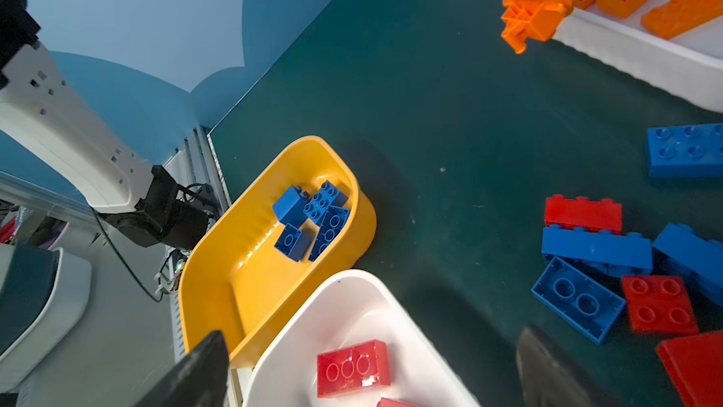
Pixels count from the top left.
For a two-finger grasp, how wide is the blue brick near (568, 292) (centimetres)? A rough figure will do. about 3 centimeters
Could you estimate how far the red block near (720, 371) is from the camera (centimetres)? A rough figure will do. about 18 centimeters
